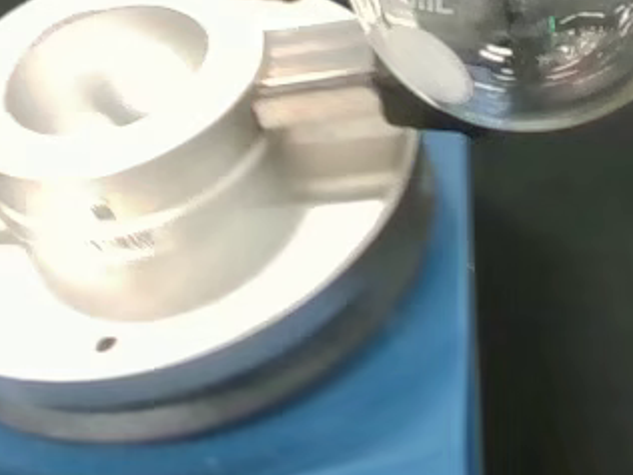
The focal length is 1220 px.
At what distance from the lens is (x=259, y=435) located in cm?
29.7

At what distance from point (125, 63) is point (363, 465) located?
12.4cm

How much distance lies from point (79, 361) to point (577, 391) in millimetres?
148

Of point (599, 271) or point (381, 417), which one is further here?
point (599, 271)

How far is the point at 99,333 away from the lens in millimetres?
286

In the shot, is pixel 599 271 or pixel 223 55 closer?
pixel 223 55

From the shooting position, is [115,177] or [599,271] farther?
[599,271]

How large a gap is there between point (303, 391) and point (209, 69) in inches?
3.22

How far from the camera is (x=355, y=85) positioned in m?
0.295

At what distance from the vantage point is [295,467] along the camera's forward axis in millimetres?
288

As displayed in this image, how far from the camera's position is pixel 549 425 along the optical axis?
0.346 metres

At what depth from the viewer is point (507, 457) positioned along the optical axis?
34.2 cm

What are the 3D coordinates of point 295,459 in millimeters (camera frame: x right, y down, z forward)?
(-5, 52, 289)

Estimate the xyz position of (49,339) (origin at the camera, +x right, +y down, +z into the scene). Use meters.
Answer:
(-0.061, 0.023, 0.288)

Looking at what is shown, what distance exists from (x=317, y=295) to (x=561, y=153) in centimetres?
16.7

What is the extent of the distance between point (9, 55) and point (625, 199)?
0.655 feet

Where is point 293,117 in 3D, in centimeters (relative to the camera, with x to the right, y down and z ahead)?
(-0.6, -3.0, 30.4)

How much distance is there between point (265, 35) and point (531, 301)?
0.420 ft

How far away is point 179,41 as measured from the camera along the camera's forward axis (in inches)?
12.58

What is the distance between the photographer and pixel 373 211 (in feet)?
0.969

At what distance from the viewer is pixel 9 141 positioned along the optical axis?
29.8 centimetres
